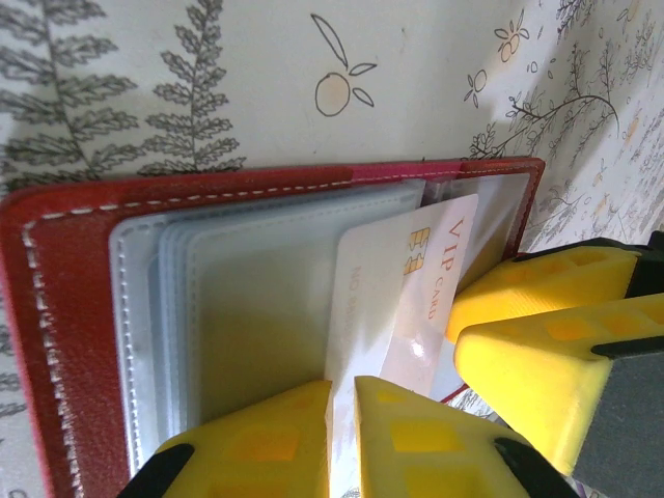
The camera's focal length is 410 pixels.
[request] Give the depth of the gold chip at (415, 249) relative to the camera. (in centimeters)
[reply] Approx. 10.4 cm.
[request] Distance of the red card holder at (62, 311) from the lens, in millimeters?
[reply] Approx. 56 mm.
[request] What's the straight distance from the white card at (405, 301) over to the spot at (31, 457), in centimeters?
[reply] Approx. 8.4 cm.
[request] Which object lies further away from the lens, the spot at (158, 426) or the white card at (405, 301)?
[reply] The white card at (405, 301).
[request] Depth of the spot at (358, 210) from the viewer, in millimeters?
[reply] Approx. 82 mm.
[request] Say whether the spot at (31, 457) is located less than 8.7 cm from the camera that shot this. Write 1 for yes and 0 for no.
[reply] 1
